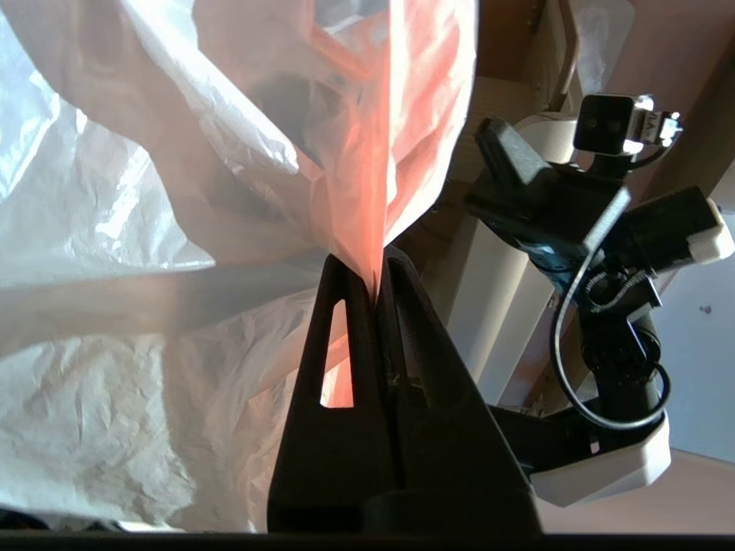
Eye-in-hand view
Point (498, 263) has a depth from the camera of 606 mm.
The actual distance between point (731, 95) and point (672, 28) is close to 132 mm.
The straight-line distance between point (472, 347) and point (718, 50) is 599 mm.
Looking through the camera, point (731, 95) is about 796 mm away.
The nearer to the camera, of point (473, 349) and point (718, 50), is point (473, 349).
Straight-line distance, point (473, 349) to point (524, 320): 78 mm.
